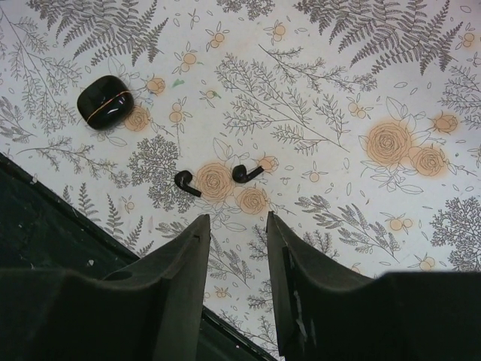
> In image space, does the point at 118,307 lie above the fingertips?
No
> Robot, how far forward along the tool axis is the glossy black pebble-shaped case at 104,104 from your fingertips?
Approximately 15.8 cm
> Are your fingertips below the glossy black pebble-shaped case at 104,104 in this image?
Yes
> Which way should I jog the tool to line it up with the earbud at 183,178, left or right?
Left
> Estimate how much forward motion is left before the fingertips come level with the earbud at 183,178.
Approximately 10.8 cm
